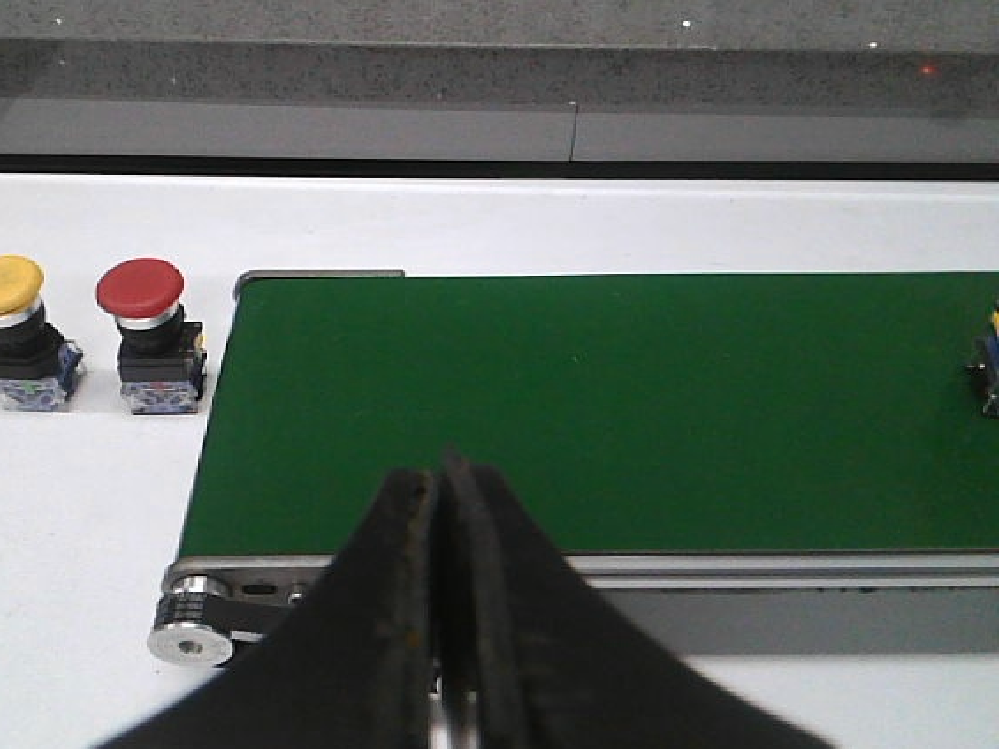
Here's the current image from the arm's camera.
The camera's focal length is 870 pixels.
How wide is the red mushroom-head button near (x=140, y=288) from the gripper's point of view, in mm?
37 mm, roughly.
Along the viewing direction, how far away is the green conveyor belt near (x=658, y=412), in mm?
Estimated at 347 mm.
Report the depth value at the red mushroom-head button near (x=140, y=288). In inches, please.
I'd say 15.5 in.
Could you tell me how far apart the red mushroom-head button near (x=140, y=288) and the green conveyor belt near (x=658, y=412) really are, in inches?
Approximately 9.2 in.
